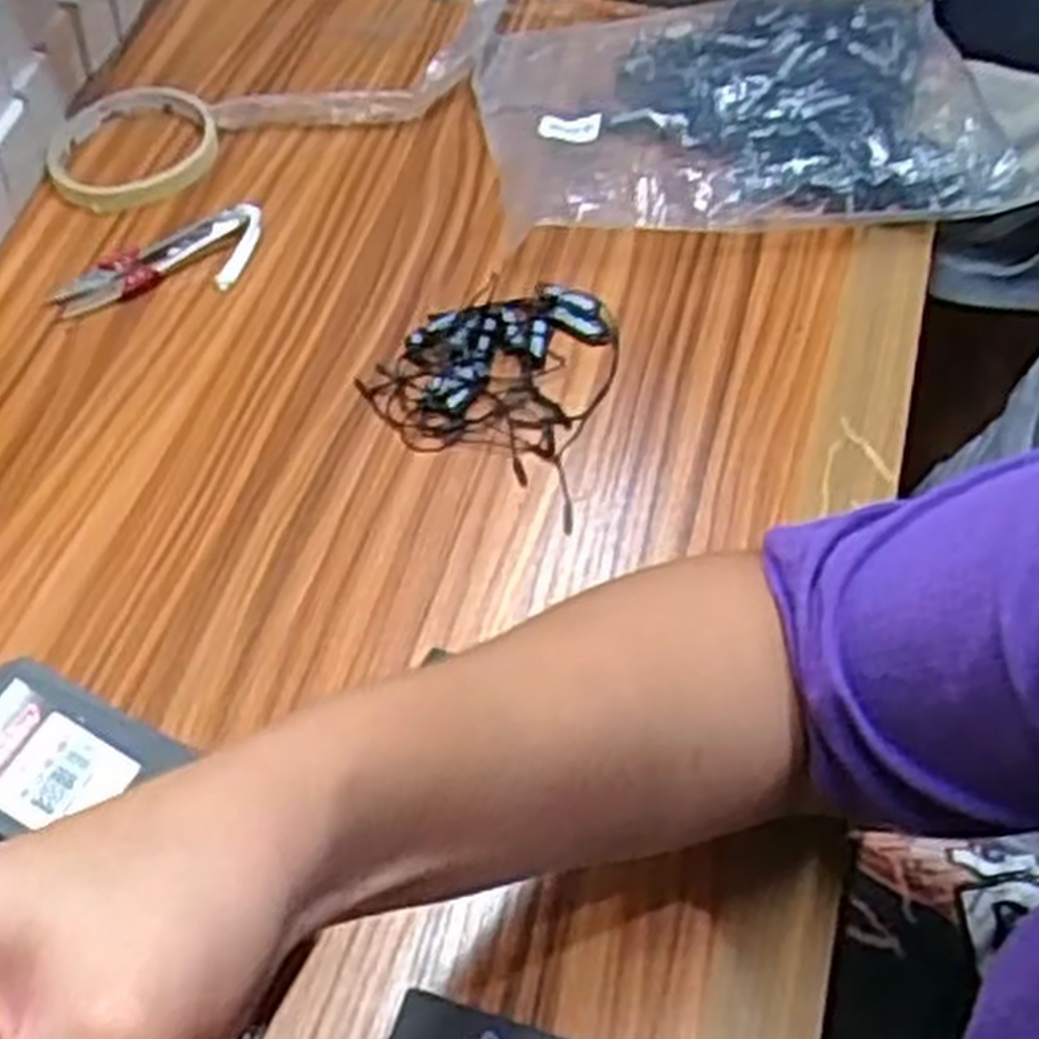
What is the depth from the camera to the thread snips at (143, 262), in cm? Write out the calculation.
Edge pixels: (54, 308), (263, 219)
Real span parallel to the image plane ≈ 10.7 cm
Apparent span = √((263 - 54)² + (308 - 219)²) = 227 px
Focal length ≈ 1270 px
Distance = focal length · real span / apparent span = 1270 · 10.7 / 227 = 59.9 cm
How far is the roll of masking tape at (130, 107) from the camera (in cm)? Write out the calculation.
Edge pixels: (48, 177), (216, 121)
Real span parallel to the image plane ≈ 9.1 cm
Apparent span = √((216 - 48)² + (177 - 121)²) = 177 px
Distance = focal length · real span / apparent span = 1270 · 9.1 / 177 = 65.3 cm
